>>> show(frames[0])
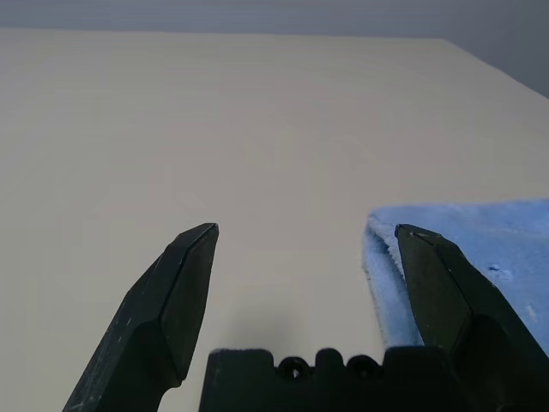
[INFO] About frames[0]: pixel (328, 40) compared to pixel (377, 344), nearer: pixel (377, 344)
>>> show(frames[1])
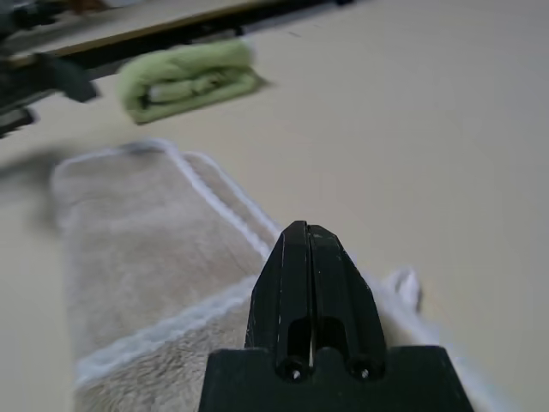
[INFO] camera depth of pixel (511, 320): 157 mm
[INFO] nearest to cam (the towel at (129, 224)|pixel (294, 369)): pixel (294, 369)
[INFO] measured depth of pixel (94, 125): 439 mm
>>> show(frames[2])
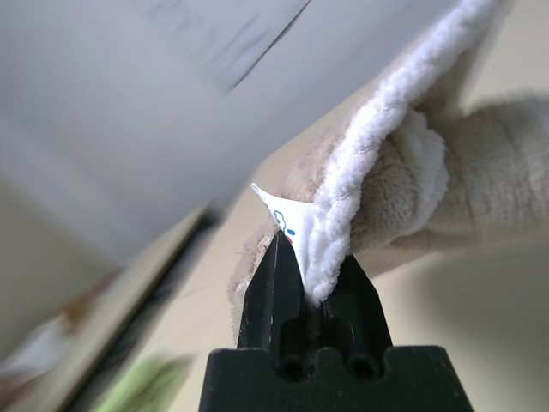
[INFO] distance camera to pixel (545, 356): 191 mm
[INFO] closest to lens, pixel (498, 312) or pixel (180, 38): pixel (498, 312)
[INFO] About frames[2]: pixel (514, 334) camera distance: 210 mm
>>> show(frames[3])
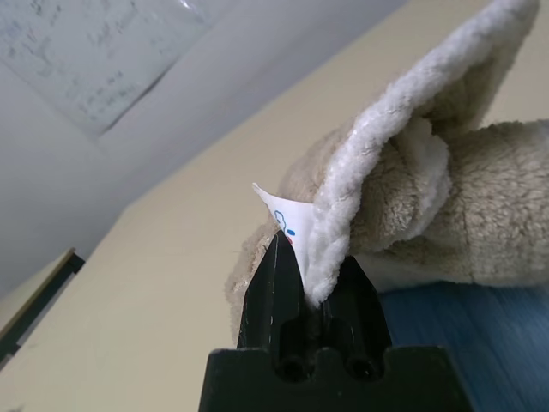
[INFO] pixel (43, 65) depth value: 1208 mm
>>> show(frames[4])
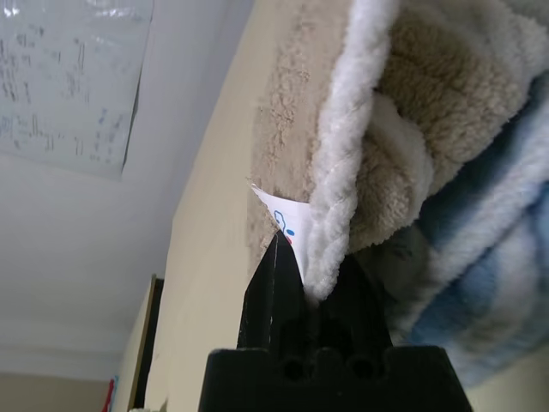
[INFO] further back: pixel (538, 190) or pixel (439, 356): pixel (538, 190)
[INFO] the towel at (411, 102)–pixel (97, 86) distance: 1335 mm
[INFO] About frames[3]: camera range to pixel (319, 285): 85 mm
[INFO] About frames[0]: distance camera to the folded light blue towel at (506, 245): 195 mm
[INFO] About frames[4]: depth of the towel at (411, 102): 106 mm
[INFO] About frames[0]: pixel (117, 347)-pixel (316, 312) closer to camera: pixel (117, 347)
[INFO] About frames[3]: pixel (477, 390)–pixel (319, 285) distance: 127 mm
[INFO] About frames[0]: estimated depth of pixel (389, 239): 219 mm
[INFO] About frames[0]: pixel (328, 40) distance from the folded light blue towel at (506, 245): 698 mm
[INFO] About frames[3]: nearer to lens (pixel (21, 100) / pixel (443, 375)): pixel (443, 375)
